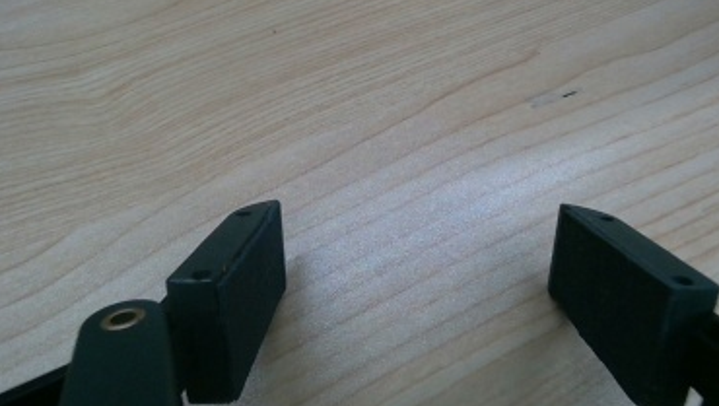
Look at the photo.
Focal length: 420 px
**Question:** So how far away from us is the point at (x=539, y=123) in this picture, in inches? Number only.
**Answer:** 5.1

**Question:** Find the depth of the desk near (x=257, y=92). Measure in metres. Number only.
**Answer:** 0.140

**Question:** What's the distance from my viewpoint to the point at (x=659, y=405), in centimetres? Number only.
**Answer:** 6.2

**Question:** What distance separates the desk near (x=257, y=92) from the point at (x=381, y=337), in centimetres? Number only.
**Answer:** 8.8

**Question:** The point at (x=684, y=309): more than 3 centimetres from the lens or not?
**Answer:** yes

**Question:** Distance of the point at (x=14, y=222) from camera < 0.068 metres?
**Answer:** no

